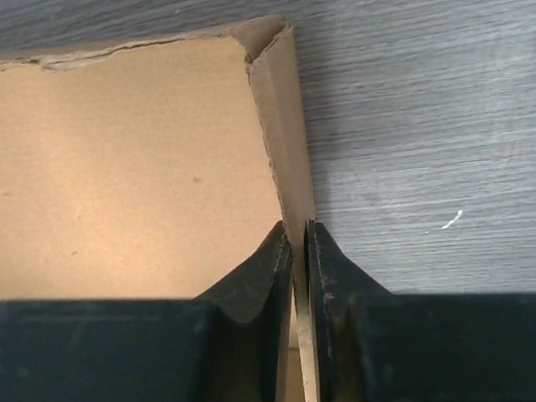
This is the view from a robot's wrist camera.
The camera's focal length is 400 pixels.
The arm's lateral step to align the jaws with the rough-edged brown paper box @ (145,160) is 0.072 m to the left.
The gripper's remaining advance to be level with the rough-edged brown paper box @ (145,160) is 0.044 m.
